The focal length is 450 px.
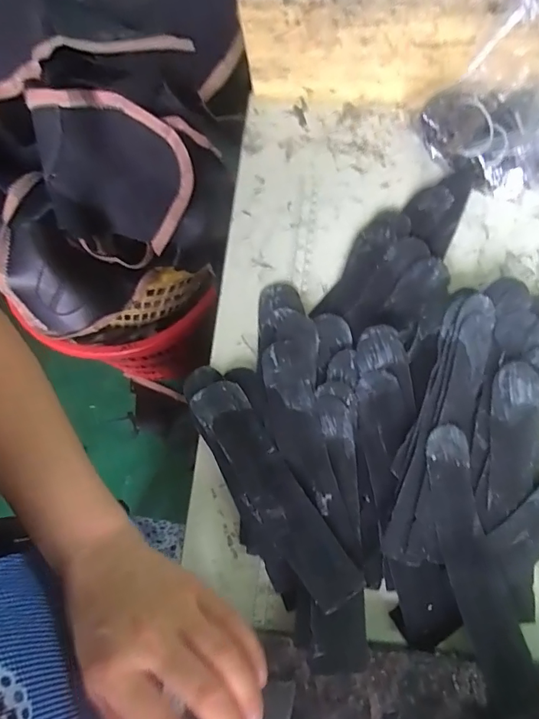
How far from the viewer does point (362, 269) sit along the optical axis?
387 millimetres

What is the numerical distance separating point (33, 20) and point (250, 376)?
0.660 m

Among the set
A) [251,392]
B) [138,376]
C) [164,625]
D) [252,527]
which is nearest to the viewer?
[164,625]

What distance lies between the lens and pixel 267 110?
0.477 meters

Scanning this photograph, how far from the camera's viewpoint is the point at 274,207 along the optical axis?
1.412 ft

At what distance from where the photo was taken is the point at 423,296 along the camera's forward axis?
1.183ft

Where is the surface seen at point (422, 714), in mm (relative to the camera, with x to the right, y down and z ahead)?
(95, 222, 239)

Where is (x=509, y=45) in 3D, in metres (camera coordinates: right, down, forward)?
(0.202, -0.253, 0.396)

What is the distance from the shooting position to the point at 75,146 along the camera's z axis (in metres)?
0.714

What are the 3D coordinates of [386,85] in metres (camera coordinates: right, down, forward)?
(0.113, -0.244, 0.449)

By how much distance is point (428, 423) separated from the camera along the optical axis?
0.306 m

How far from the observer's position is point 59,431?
1.060 feet

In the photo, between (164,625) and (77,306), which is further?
(77,306)

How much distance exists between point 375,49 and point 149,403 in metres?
0.963

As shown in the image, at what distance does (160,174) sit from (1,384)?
1.702 ft

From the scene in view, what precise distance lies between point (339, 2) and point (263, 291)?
9.07 inches

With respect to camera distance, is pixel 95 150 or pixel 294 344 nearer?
pixel 294 344

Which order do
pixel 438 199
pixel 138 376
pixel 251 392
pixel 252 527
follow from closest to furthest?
pixel 252 527 < pixel 251 392 < pixel 438 199 < pixel 138 376

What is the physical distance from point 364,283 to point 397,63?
0.201 meters

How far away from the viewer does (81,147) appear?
2.347 feet

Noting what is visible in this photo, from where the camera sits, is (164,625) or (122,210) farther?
(122,210)

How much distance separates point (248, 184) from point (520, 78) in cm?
25.2

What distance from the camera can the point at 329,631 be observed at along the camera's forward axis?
0.265 m
